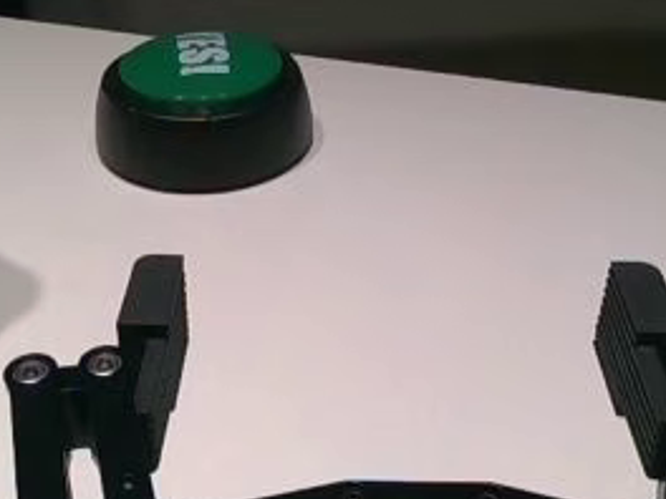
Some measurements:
Query: closer one? the surface at (642, 225) / the surface at (372, 429)
Result: surface at (372, 429)
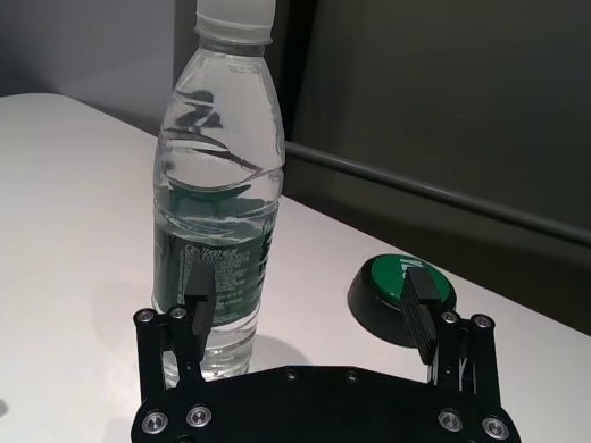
Query: closer one? the surface at (196, 39) / the surface at (359, 297)
Result: surface at (359, 297)
